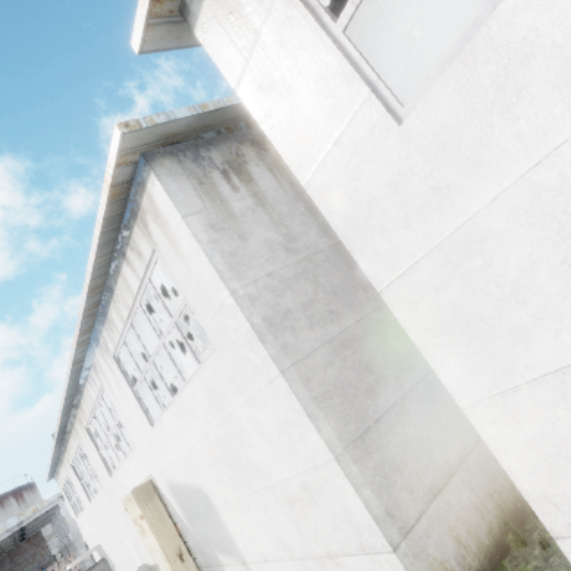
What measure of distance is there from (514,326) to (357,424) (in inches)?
147

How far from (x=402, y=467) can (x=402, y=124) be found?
16.8 feet

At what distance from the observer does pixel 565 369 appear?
11.3 ft

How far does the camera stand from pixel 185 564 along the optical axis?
13.0 meters

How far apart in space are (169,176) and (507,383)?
5.78 meters

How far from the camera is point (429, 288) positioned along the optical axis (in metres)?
4.14

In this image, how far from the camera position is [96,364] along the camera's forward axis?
14740mm

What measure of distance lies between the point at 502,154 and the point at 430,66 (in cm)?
466

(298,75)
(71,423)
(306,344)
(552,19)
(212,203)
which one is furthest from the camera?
(71,423)

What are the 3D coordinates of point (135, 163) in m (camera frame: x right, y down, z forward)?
(-2.35, -1.99, 7.74)

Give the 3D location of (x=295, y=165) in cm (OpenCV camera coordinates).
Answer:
(12, -128, 488)

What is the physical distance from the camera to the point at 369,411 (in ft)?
23.2

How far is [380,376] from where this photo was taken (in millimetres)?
7411

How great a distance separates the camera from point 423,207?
3842 mm

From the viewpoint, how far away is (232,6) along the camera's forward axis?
4668 mm

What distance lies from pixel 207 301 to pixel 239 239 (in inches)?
42.9

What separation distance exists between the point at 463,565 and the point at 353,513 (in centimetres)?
165

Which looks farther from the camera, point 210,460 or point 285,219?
point 210,460

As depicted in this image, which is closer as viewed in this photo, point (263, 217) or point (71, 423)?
point (263, 217)

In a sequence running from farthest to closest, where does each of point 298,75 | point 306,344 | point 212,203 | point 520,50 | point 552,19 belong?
1. point 212,203
2. point 306,344
3. point 298,75
4. point 520,50
5. point 552,19

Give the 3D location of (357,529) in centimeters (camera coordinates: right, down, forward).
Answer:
(104, 329, 682)

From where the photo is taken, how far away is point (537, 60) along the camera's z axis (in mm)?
2689

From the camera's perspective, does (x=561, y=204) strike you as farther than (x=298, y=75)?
No
